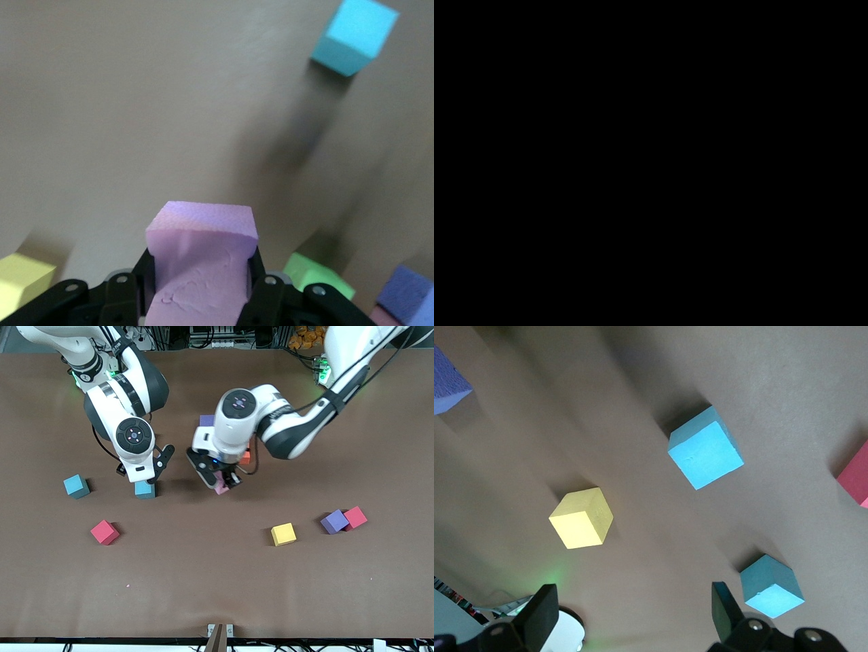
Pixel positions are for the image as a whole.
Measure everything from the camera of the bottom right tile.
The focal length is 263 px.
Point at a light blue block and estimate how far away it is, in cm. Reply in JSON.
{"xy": [770, 586], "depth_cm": 37.1}
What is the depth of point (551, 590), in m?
0.14
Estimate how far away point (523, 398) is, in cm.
33.7
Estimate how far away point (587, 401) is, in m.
0.33
